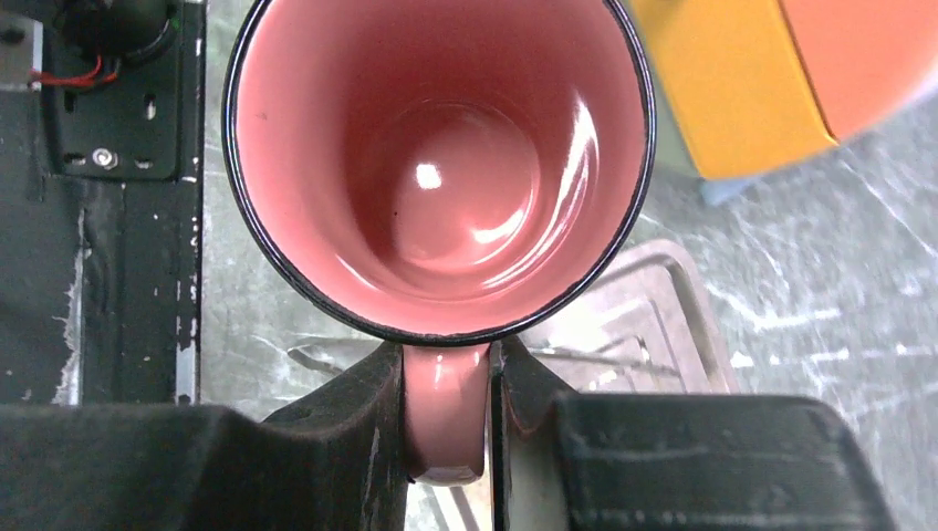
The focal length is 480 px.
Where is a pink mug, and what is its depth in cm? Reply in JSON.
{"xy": [438, 122], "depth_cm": 15.0}
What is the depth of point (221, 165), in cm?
30.9
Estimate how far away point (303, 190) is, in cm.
11.4
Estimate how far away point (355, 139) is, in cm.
13.5
